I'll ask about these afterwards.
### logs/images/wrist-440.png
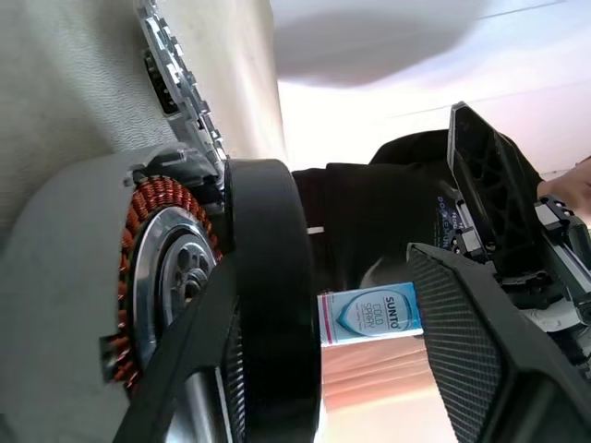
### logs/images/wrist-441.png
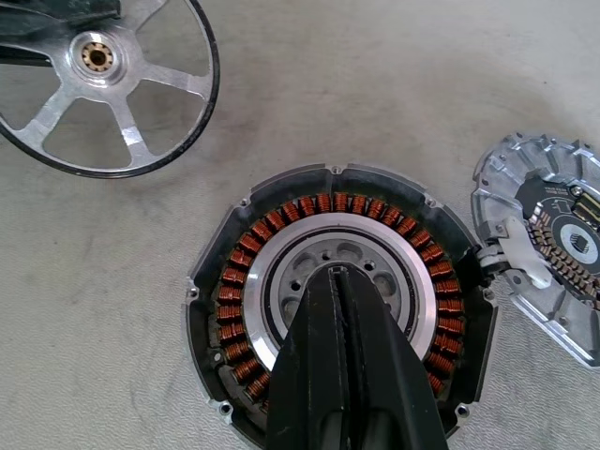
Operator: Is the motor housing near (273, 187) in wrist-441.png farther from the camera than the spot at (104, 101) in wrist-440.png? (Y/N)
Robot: Y
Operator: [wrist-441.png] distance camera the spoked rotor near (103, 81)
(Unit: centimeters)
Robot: 12.9 centimetres
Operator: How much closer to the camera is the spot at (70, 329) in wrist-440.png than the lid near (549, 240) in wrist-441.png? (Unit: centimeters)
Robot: 6.5 centimetres
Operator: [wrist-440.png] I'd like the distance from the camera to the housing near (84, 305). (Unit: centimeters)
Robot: 6.4 centimetres
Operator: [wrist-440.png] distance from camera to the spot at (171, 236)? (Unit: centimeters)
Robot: 9.3 centimetres
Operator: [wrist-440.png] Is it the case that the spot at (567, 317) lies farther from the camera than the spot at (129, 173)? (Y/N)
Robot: Y
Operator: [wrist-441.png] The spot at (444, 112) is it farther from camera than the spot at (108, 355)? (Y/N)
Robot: Y
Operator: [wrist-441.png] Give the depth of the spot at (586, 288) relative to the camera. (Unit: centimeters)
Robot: 12.2 centimetres
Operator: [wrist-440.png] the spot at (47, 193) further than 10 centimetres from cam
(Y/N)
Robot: N
